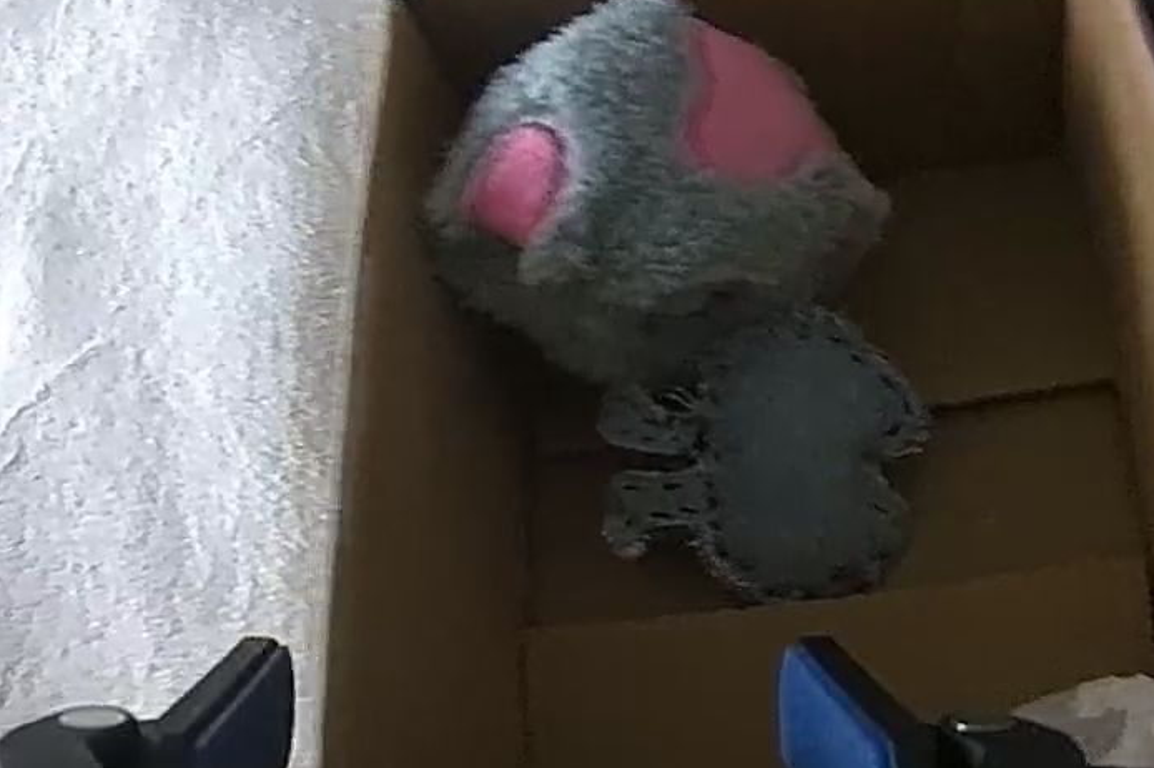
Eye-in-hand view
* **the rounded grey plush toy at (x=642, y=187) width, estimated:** 7.6 cm
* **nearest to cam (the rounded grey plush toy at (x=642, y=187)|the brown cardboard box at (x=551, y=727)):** the rounded grey plush toy
